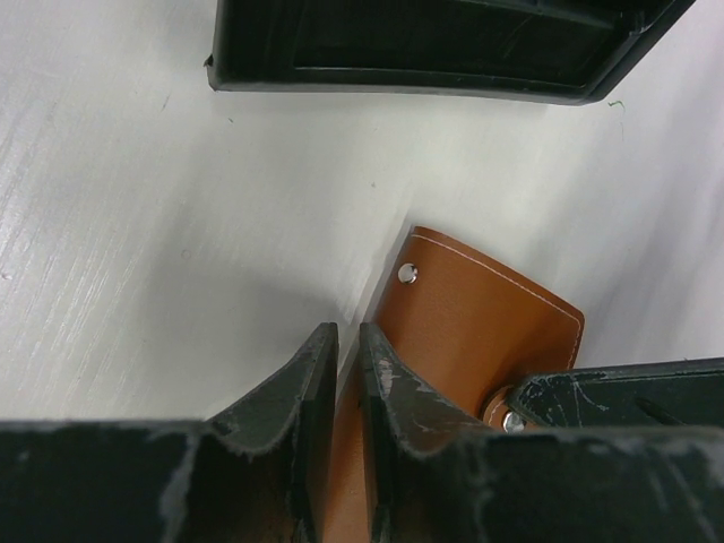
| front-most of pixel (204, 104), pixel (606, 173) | pixel (204, 104) |
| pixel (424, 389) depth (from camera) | 94 millimeters |
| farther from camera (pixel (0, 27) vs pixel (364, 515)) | pixel (364, 515) |
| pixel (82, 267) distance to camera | 117 millimeters |
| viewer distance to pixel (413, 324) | 153 millimeters |
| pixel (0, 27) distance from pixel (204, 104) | 45 millimeters |
